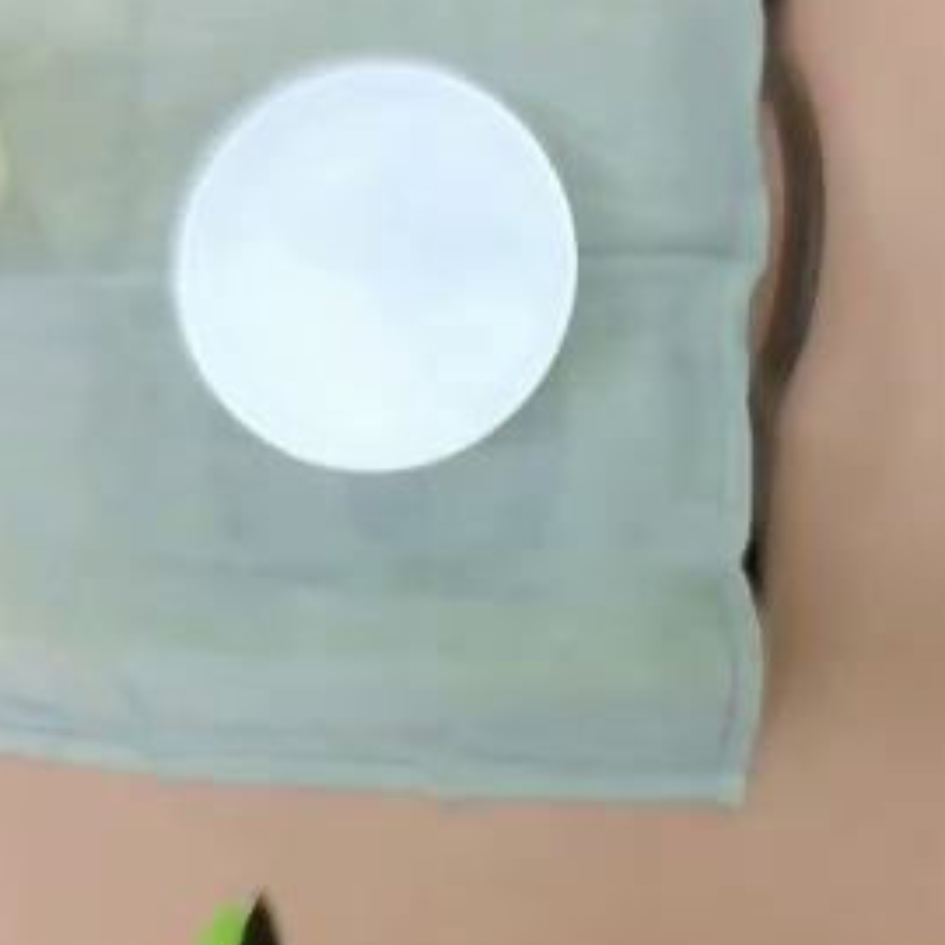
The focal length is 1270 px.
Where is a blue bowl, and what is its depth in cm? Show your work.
Location: (372, 260)
Opposite edges: (229, 411), (521, 119)
Size in pixels = sqrt((521 - 229)^2 + (411 - 119)^2) = 413 px
Physical size ≈ 11.5 cm
Depth = focal length * physical size / size in pixels = 1270 * 11.5 / 413 = 35.4 cm
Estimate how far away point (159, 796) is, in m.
0.436
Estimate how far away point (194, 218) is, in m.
0.336
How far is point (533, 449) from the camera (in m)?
0.394
